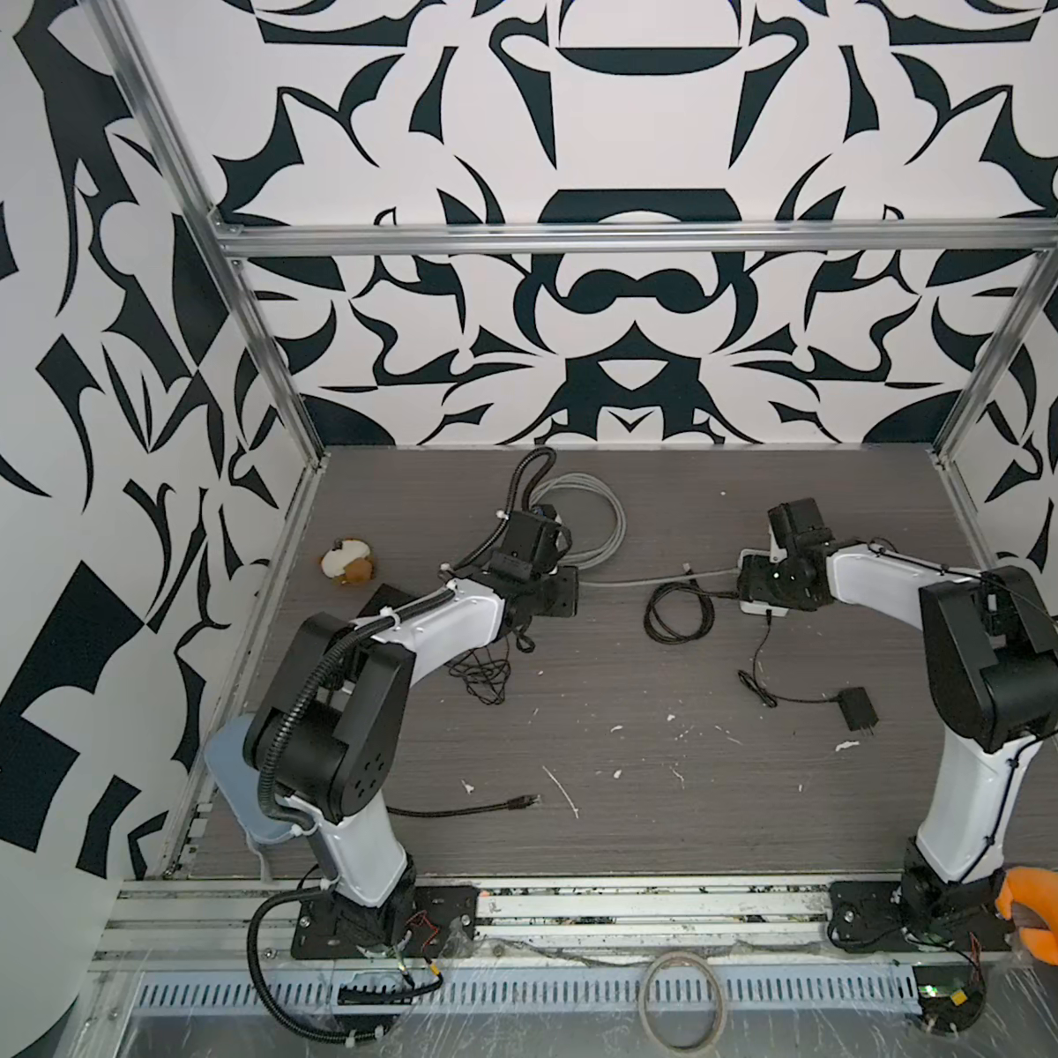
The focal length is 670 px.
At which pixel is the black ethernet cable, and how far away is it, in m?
(525, 801), 0.834 m
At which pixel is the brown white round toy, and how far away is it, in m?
(351, 562), 1.044 m
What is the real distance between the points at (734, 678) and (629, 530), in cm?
30.3
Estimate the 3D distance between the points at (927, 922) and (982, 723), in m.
0.292
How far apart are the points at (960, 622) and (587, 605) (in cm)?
58.2
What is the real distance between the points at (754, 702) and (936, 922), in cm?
31.6
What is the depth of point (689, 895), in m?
0.784
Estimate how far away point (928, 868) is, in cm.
66.1
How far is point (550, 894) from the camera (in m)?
0.785
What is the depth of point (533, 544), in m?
0.760
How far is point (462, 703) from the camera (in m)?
0.931
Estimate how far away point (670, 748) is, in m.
0.898
